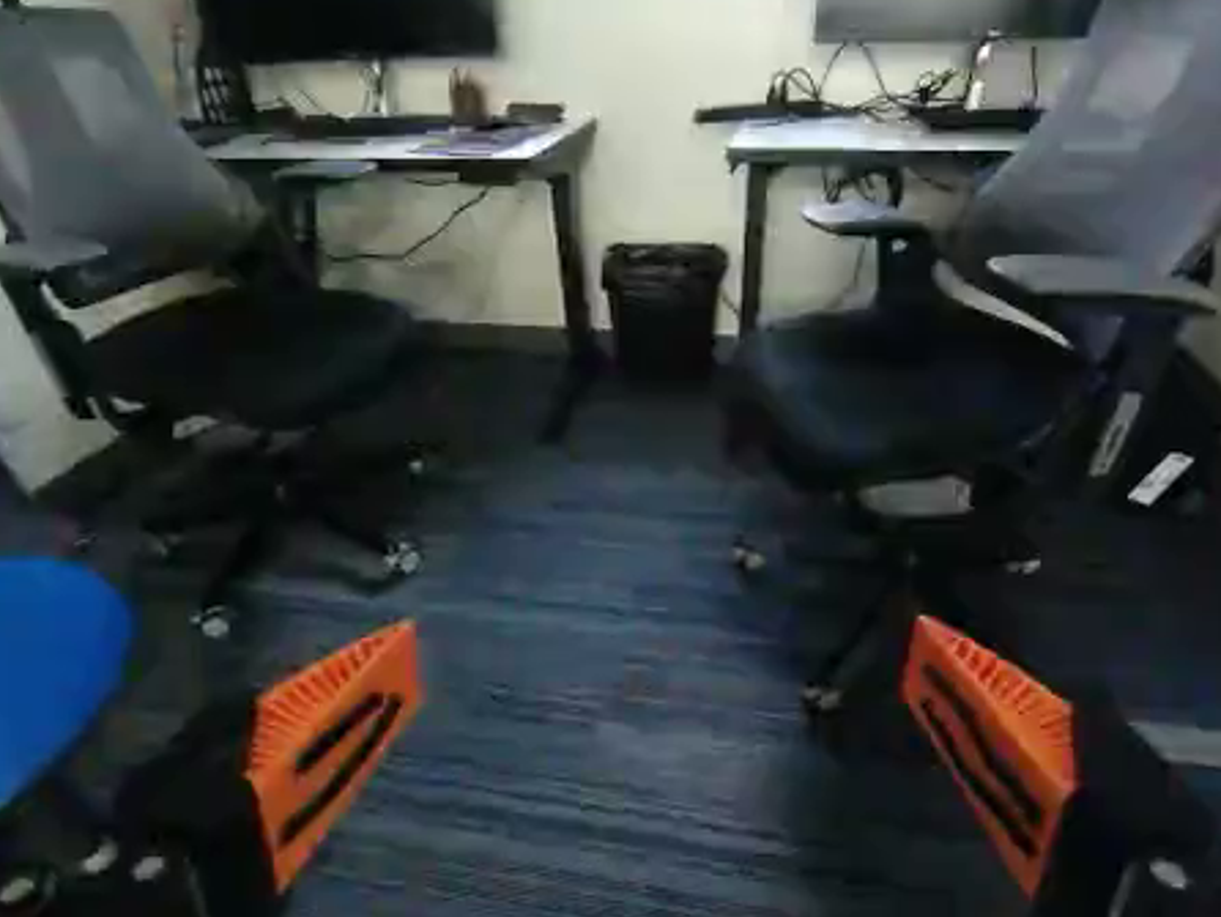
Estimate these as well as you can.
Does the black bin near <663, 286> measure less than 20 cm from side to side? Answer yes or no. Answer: No.
